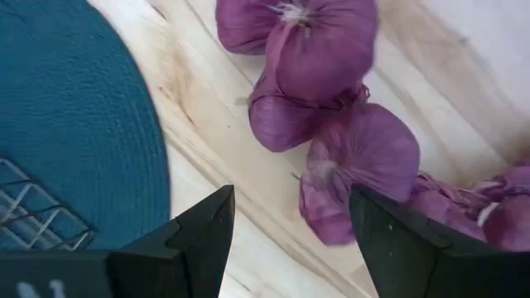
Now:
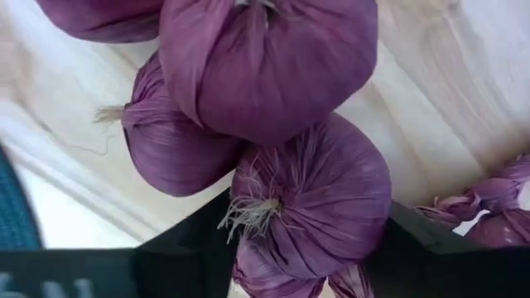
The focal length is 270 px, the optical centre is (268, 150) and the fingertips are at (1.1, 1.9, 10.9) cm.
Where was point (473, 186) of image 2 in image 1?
[501, 173]
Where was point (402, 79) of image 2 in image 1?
[429, 90]
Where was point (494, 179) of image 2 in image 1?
[520, 167]
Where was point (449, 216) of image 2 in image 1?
[482, 197]
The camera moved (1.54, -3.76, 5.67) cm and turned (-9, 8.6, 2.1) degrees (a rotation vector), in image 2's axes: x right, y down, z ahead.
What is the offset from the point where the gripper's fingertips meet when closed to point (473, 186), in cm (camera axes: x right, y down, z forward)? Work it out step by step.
In image 1: (501, 173)
Lens distortion: small
With the camera's turn undone = (501, 173) rotated by (9, -8.6, -2.1) degrees = (438, 123)
Disparity in y = 123 − 186 = -63 px
Pixels from centre = 123 − 150 = -27 px
Depth = (focal length × move down − pixels from centre × move ahead) / disparity = (270 × (-3.76) − (-27) × 5.67) / (-63) = (-1015.2 − (-153.09)) / (-63) = -862.11 / (-63) = 13.7 cm
Right of the camera = (x − centre x) × depth / focal length = (473 − 268) × 13.7 / 270 = 10.4 cm
Down from the camera = (y − centre y) × depth / focal length = (186 − 150) × 13.7 / 270 = 1.8 cm
From the fingertips = (right, down, depth) − fingertips = (10.4, 1.8, 13.7) − (1.1, 1.9, 10.9) = (9.3, -0.1, 2.8) cm
Between the fingers? no
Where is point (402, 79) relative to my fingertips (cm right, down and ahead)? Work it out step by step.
In image 1: (429, 90)
Lens distortion: small
With the camera's turn undone = (429, 90) rotated by (9, -8.6, -2.1) degrees = (381, 45)
Disparity in y = 45 − 79 = -34 px
Pixels from centre = 45 − 150 = -105 px
Depth = (focal length × move down − pixels from centre × move ahead) / disparity = (270 × (-3.76) − (-105) × 5.67) / (-34) = (-1015.2 − (-595.35)) / (-34) = -419.85 / (-34) = 12.3 cm
Right of the camera = (x − centre x) × depth / focal length = (402 − 268) × 12.3 / 270 = 6.1 cm
Down from the camera = (y − centre y) × depth / focal length = (79 − 150) × 12.3 / 270 = -3.2 cm
From the fingertips = (right, down, depth) − fingertips = (6.1, -3.2, 12.3) − (1.1, 1.9, 10.9) = (5.0, -5.1, 1.4) cm
Between the fingers? no
